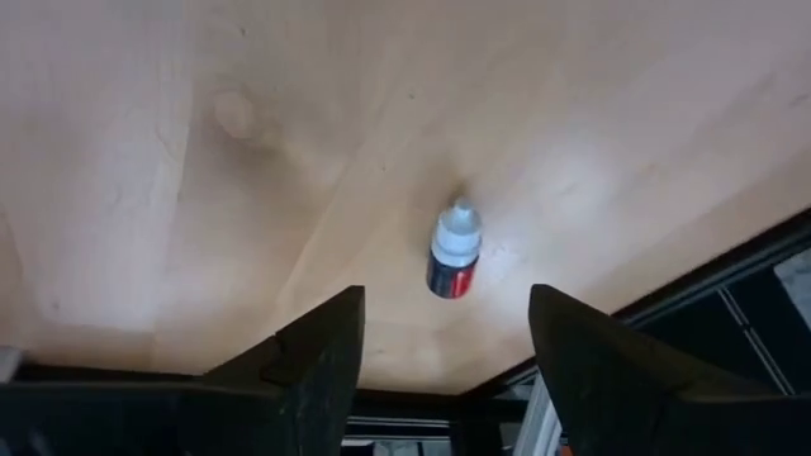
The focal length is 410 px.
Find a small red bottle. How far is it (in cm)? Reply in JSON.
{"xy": [454, 253], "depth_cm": 14.8}
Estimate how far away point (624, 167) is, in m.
0.14
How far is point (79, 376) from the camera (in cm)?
22.8
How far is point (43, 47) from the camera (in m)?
0.09
